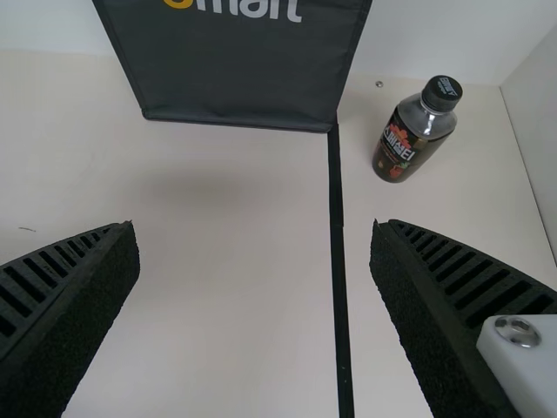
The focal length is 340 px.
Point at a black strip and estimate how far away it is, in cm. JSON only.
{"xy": [333, 139], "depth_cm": 53.3}
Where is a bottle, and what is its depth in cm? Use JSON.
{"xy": [422, 121], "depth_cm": 39.5}
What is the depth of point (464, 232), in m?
0.481
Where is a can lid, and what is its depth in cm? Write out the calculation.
Pixel: (441, 93)
Edges: (431, 108), (452, 79)
Size in pixels = √((452 - 431)² + (108 - 79)²) = 36 px
Real size ≈ 3.9 cm
Depth = focal length × real size / size in pixels = 340 × 3.9 / 36 = 36.8 cm
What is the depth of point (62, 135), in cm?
50.3
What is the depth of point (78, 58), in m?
0.568
